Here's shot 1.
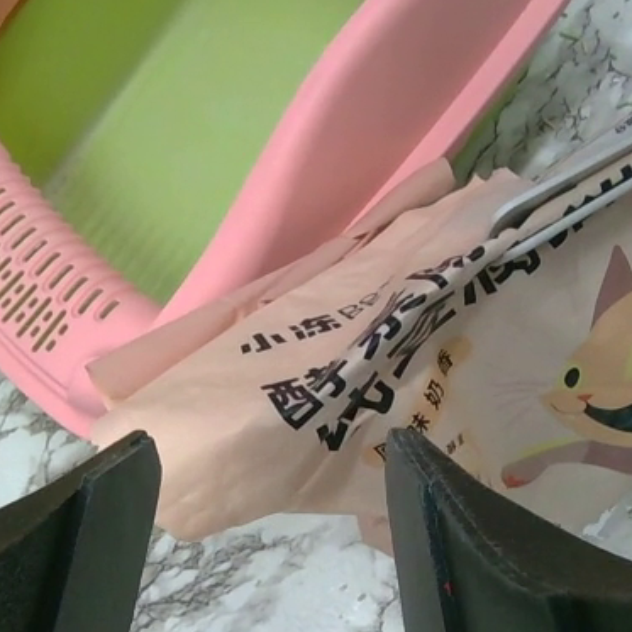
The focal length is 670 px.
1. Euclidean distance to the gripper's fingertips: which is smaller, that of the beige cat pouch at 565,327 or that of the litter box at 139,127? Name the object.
the beige cat pouch
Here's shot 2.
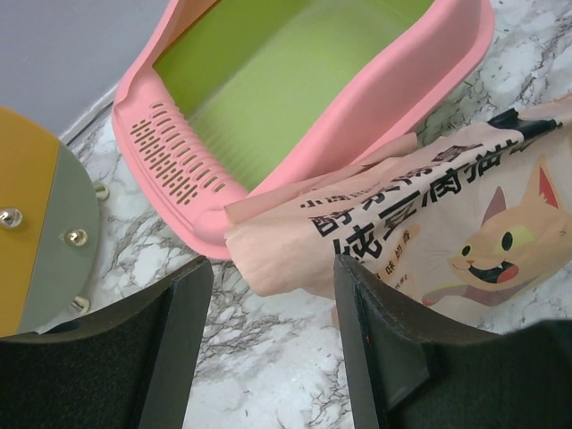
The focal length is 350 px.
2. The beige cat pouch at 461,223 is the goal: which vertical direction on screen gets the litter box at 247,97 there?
down
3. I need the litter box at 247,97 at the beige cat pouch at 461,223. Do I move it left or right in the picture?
right
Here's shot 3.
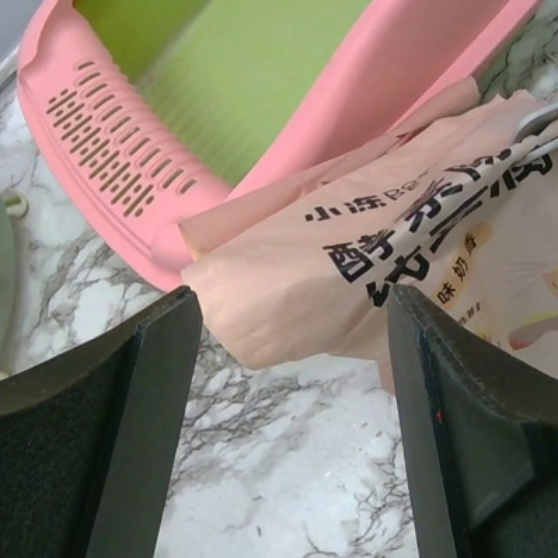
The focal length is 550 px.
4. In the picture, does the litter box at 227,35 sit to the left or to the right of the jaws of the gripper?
left
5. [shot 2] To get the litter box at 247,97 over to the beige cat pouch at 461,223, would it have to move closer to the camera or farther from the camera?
closer
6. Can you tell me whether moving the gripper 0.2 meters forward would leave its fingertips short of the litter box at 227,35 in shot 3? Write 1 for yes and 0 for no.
1
